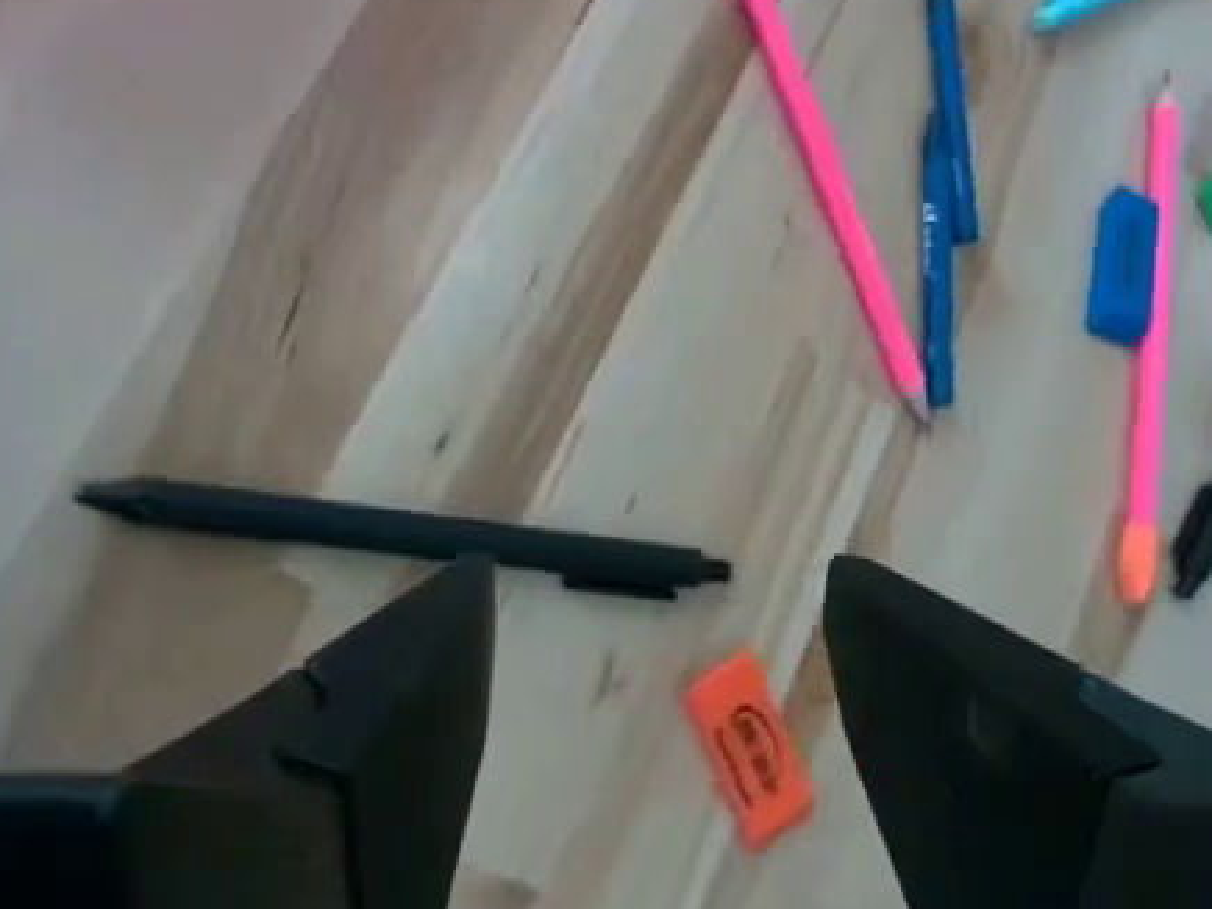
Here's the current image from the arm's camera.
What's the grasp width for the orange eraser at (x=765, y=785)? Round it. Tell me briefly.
Looks like 2 centimeters.
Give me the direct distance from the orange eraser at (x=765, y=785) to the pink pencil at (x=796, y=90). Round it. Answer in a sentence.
They're about 19 centimeters apart.
